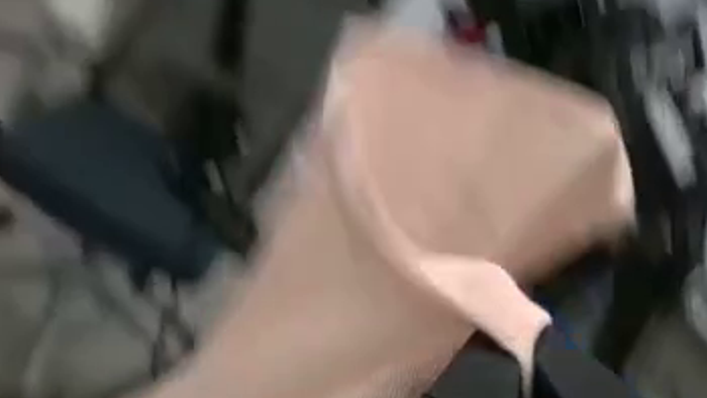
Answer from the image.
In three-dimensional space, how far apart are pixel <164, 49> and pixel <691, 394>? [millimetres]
3338 mm.
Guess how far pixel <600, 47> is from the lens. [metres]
0.439 m.
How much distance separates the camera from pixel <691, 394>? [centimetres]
346.6 cm.
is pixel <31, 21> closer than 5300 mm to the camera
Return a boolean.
True
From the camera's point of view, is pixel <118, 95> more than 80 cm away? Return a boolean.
True
